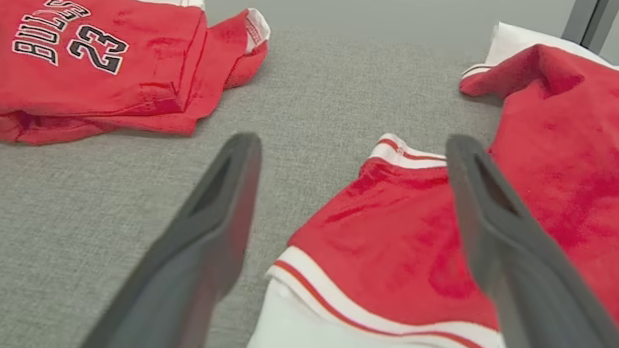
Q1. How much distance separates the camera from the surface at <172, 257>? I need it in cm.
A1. approx. 7.6 cm

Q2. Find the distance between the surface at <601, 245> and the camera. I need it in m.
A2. approx. 0.223 m

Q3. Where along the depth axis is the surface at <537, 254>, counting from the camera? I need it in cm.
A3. approx. 7.1 cm

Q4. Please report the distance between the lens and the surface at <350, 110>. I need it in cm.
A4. approx. 31.7 cm

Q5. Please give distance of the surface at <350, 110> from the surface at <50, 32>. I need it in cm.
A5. approx. 19.6 cm

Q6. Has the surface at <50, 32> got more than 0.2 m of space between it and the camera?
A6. yes

